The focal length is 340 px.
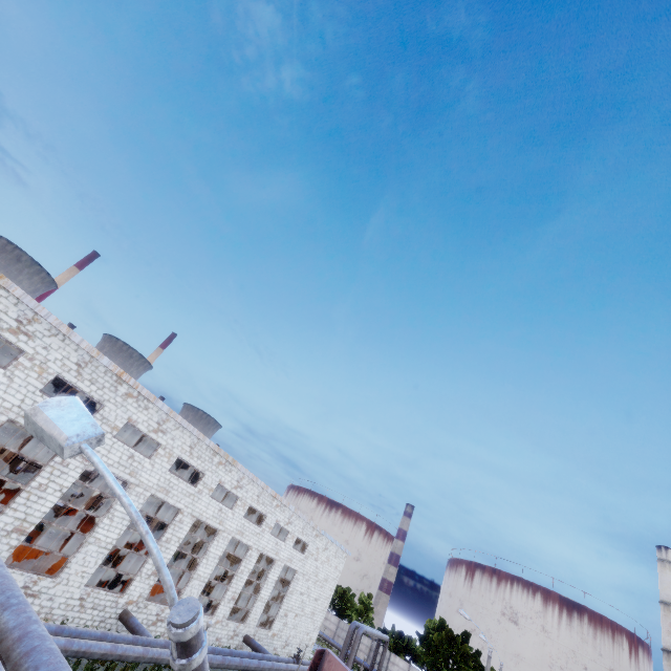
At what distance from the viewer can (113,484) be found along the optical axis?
308 cm

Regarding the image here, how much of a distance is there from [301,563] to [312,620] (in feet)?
28.3

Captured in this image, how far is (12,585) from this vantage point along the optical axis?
18.9 feet

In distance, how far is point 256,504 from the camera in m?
28.6

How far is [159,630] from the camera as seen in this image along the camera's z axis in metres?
22.1

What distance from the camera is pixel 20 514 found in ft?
51.5

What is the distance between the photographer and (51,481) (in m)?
16.6

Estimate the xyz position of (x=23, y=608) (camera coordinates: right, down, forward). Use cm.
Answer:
(-496, 434, 533)

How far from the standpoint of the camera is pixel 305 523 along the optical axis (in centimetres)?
3478

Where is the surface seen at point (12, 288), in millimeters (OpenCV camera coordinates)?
(-14137, -2039, 14664)

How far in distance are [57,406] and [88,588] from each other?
2231 centimetres

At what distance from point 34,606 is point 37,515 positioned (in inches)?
180

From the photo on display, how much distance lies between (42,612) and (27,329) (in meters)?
14.1

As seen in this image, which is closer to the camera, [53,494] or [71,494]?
[53,494]

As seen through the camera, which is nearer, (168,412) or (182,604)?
(182,604)

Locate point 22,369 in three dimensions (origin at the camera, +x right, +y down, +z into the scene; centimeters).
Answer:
(-1433, 156, 1537)

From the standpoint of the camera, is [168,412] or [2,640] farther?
[168,412]

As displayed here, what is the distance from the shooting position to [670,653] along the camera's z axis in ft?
248

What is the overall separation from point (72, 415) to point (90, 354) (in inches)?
672

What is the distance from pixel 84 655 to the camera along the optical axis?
47.2 feet

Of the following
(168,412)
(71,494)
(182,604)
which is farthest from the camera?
(71,494)

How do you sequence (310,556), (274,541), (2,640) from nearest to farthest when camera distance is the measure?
(2,640) → (274,541) → (310,556)

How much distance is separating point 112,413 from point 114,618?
12234 mm
